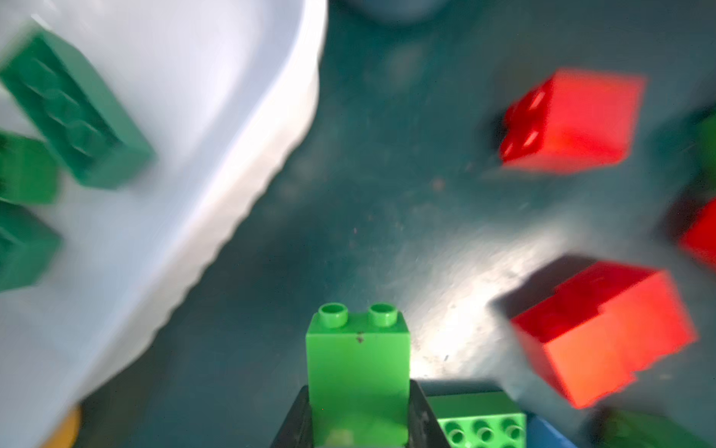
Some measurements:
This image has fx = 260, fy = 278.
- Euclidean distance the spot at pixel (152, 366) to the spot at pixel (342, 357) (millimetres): 158
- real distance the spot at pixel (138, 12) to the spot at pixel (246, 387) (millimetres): 207
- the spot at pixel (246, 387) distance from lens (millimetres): 158
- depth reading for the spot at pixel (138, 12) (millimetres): 144
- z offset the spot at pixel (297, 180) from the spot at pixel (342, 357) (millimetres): 74
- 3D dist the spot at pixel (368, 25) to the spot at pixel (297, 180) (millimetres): 86
